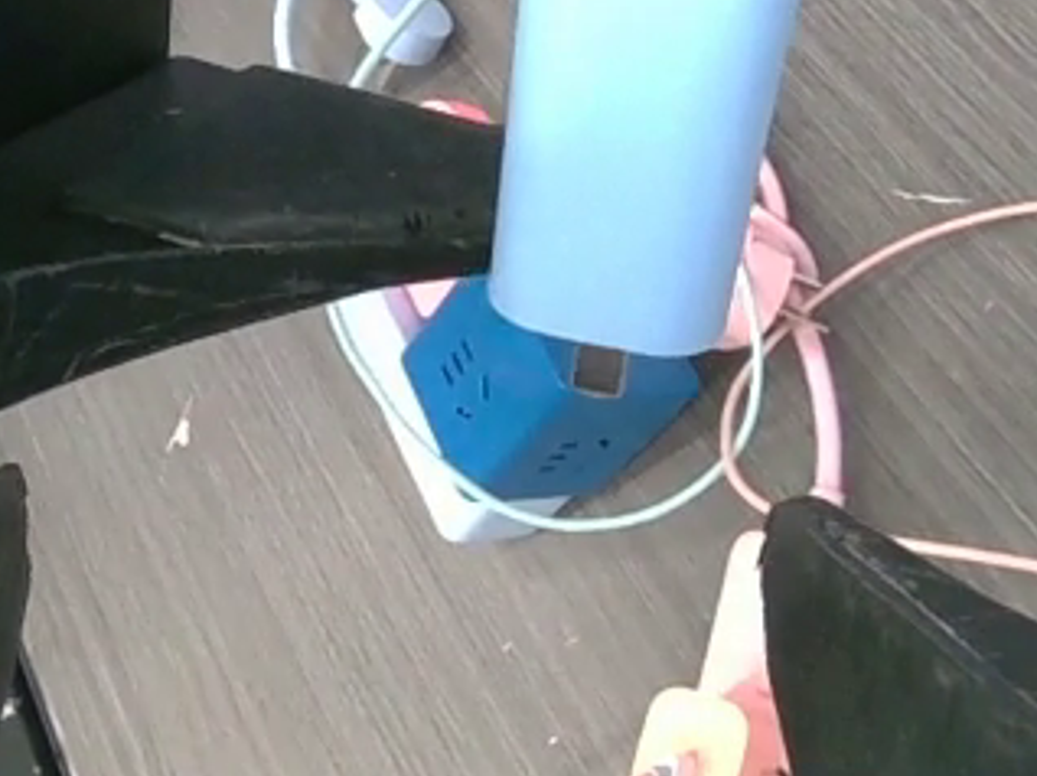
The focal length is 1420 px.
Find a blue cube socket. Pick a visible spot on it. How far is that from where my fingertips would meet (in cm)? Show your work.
Where the fingertips would meet: at (389, 510), depth ≈ 14.9 cm
Blue cube socket: at (529, 412), depth ≈ 41.6 cm
Forward = object depth - fingertip depth = 41.6 - 14.9 = 26.7 cm
Right of the fingertips ≈ 3.6 cm
Down from the fingertips ≈ 0.1 cm
Distance = √(forward² + right² + down²) = √(26.7² + 3.6² + 0.1²) = 26.9 cm
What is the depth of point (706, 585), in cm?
45.2
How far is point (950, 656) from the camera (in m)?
0.095
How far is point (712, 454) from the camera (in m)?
0.466
